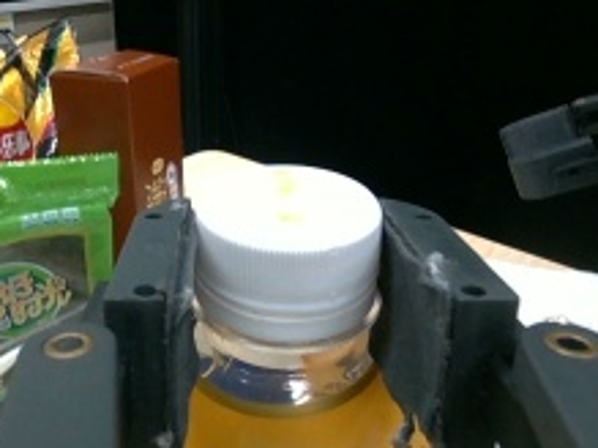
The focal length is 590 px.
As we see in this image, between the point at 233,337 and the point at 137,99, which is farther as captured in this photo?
the point at 137,99

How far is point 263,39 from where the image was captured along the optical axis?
137.1cm

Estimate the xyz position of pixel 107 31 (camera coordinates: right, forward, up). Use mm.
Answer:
(-572, 1701, 576)

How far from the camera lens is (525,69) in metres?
1.072

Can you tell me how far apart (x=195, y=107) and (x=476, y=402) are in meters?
1.458

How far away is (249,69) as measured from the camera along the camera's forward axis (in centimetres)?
142.6

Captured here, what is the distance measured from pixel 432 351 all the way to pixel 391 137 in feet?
4.007

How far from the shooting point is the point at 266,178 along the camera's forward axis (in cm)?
10.3

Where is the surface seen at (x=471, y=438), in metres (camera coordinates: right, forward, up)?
(0.022, 0.080, -0.028)

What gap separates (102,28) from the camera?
1.679 metres

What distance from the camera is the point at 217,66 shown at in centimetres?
145.6

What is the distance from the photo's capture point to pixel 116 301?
7.0 centimetres

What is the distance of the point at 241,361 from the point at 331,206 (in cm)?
2.8

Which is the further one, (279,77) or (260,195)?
(279,77)

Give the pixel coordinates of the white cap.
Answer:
[285,236]

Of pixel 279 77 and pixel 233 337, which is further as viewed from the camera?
pixel 279 77

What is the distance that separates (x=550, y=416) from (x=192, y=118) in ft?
4.882

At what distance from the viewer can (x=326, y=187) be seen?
10.0 cm
